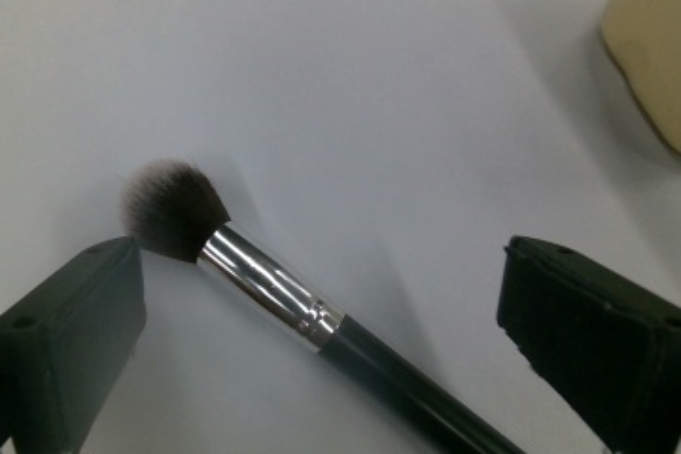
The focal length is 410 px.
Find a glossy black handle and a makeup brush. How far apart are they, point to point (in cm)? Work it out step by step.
Glossy black handle: pixel (360, 354), depth ~ 13.1 cm
Makeup brush: pixel (180, 226), depth ~ 13.4 cm
Offset across the image ~ 7.1 cm
Depth offset = 13.4 - 13.1 = 0.3 cm
Straight-line distance = sqrt(offset across the image**2 + depth offset**2) = sqrt(7.1**2 + 0.3**2) = 7.1 cm
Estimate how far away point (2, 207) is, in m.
0.163
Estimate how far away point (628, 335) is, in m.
0.063
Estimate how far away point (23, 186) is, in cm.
16.5
